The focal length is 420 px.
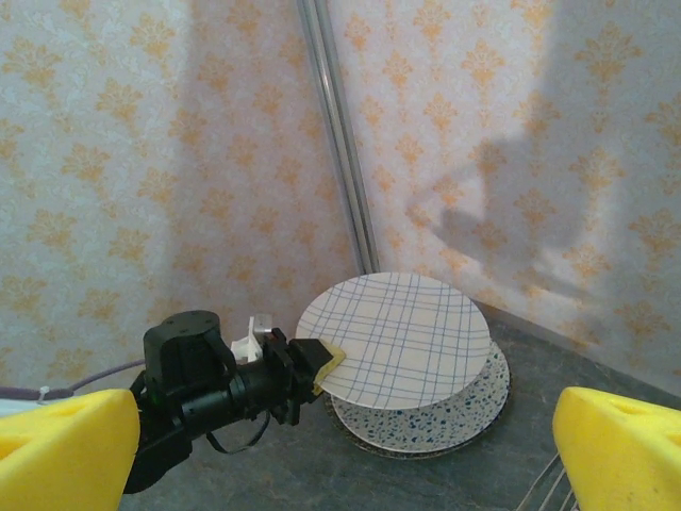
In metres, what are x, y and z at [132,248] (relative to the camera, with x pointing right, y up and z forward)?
(-0.309, 0.005, 0.602)

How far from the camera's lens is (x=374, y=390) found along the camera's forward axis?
477mm

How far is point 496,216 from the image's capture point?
60.8 cm

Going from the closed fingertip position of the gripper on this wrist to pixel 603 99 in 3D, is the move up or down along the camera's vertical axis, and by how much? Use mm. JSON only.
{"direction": "up", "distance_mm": 195}

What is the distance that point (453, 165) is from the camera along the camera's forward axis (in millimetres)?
625

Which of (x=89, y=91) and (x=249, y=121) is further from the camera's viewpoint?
(x=249, y=121)

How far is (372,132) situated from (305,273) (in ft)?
0.966

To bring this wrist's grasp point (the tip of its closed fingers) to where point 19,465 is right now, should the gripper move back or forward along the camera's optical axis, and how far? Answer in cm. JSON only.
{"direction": "back", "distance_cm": 3.2}

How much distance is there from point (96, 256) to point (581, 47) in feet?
2.118

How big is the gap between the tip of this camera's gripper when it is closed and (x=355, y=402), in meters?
0.395

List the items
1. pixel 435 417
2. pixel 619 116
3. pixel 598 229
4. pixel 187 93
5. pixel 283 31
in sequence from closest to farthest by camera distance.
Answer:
pixel 619 116, pixel 598 229, pixel 435 417, pixel 187 93, pixel 283 31

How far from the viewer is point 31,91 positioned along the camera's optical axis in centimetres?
48.2

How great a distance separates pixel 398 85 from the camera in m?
0.631

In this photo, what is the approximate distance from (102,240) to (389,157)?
1.520 ft

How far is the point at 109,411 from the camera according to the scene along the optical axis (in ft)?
0.271

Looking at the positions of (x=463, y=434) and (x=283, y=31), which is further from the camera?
(x=283, y=31)

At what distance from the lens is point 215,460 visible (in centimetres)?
58.3

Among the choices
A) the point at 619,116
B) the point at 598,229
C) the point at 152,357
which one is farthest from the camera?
the point at 598,229

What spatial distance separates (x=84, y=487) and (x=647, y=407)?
0.350 feet

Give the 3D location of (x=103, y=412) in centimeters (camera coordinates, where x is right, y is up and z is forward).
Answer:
(-4.8, -3.2, 8.1)

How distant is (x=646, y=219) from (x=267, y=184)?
21.16 inches

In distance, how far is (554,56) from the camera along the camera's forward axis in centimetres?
44.9

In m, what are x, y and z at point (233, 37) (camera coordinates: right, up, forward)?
(-0.164, 0.316, 0.610)

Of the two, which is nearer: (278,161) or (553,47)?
(553,47)

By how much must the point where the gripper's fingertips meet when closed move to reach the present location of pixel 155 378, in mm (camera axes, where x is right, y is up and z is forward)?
(-170, -78, 277)

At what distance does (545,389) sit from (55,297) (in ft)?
2.221

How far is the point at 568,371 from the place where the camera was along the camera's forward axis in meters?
0.584
